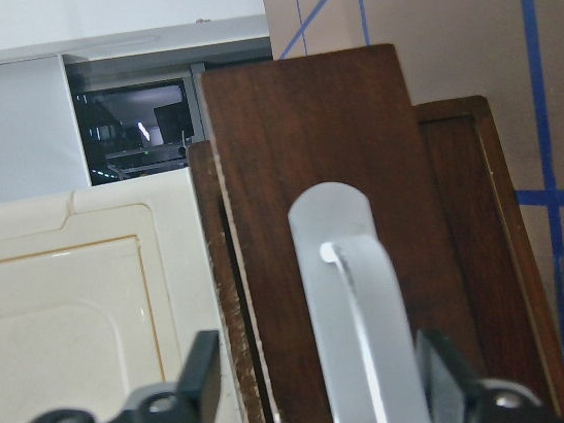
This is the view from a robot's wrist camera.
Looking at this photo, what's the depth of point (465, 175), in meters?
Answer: 0.319
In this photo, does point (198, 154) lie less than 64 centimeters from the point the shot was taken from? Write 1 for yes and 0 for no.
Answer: 1
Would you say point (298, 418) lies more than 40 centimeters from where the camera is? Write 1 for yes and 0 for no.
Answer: 0
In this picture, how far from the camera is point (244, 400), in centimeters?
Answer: 27.7
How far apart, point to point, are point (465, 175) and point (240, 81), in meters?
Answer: 0.185
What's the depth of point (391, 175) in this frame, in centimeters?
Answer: 19.9
